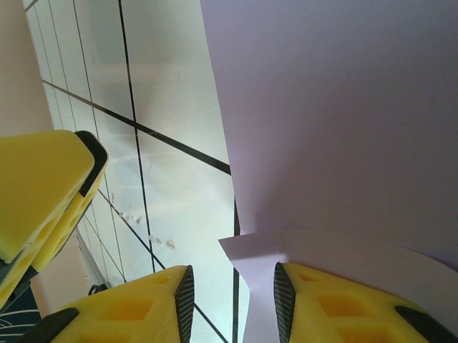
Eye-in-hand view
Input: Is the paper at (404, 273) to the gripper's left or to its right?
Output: My answer: right.
